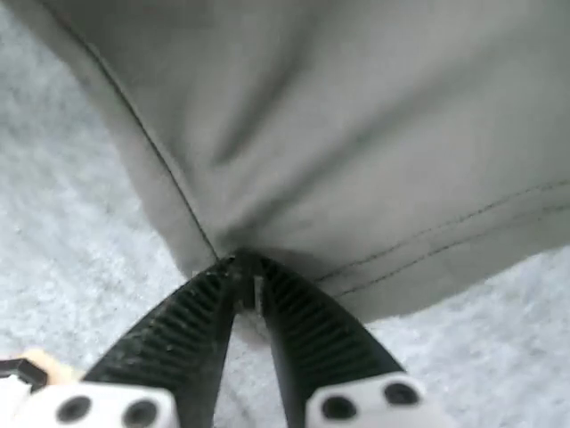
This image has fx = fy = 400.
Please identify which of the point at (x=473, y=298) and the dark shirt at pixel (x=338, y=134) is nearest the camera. the dark shirt at pixel (x=338, y=134)
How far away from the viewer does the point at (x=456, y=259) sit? 14.6 cm
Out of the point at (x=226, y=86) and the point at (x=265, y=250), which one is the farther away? the point at (x=265, y=250)
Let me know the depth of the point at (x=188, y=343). 9.2 cm
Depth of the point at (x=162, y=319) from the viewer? 9.8 cm
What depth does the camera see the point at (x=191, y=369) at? 8.5 cm
